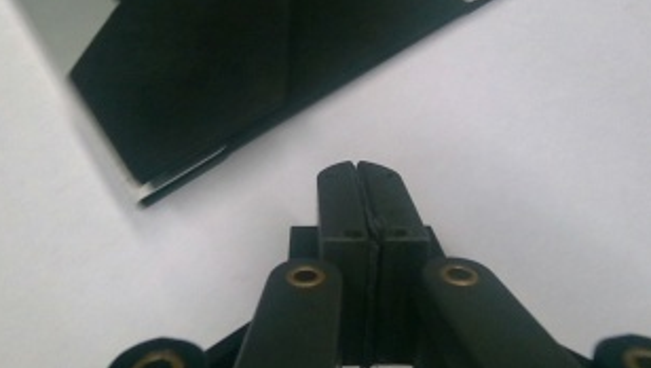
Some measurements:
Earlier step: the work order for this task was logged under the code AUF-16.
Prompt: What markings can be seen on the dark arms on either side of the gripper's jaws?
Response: Each arm has a round, brass-coloured ring around a hole.

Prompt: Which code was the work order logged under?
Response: AUF-16

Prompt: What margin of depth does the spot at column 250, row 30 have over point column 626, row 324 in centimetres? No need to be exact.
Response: 4 centimeters.

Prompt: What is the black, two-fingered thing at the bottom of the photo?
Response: It is a robot gripper.

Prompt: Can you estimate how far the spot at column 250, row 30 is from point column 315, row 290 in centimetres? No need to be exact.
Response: 11 centimeters.

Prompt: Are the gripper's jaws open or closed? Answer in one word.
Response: Closed

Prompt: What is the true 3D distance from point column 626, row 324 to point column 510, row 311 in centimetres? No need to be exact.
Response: 8 centimeters.

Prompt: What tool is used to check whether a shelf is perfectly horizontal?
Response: A spirit level

